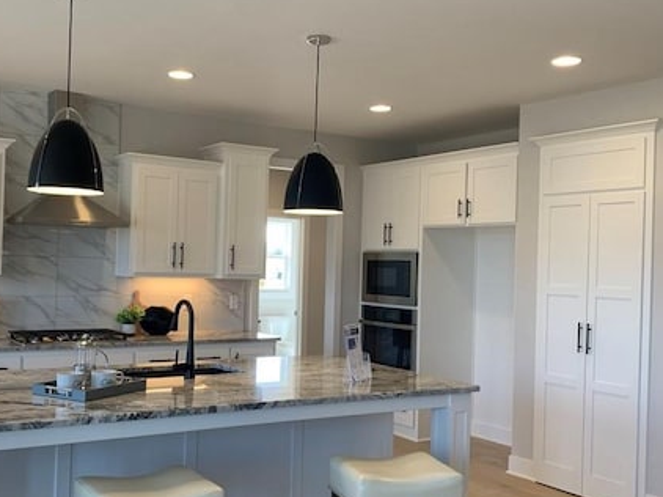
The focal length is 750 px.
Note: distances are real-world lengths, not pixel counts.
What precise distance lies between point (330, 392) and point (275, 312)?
17.6 ft

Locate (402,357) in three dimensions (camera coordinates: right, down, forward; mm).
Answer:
(603, 930, 6446)

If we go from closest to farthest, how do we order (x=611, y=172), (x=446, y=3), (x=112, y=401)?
1. (x=112, y=401)
2. (x=446, y=3)
3. (x=611, y=172)

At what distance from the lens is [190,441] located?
3.44 meters

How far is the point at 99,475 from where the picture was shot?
3.19 meters

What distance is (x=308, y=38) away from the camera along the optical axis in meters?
3.98

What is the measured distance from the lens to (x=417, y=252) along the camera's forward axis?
6.39 m

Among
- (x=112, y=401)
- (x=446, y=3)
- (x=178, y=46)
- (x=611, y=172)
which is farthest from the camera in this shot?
(x=611, y=172)

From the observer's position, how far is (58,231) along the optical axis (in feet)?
17.8

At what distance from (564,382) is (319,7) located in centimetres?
306

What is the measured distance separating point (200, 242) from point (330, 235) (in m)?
1.54

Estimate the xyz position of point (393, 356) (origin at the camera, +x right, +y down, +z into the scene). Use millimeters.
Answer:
(533, 933, 6559)

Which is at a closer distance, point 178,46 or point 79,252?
point 178,46

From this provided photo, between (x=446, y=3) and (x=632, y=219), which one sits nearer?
(x=446, y=3)

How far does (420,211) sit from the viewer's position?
6392 millimetres

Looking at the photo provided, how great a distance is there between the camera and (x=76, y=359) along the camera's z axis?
15.8 feet

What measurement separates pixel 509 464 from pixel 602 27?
318 cm

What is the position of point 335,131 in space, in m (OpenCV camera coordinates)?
(0.03, -1.05, 6.79)

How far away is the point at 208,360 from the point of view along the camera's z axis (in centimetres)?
410

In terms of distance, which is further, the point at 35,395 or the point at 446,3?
the point at 446,3

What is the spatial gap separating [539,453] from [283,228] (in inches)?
170

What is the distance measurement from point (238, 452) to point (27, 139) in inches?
118

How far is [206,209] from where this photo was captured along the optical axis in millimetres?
5761
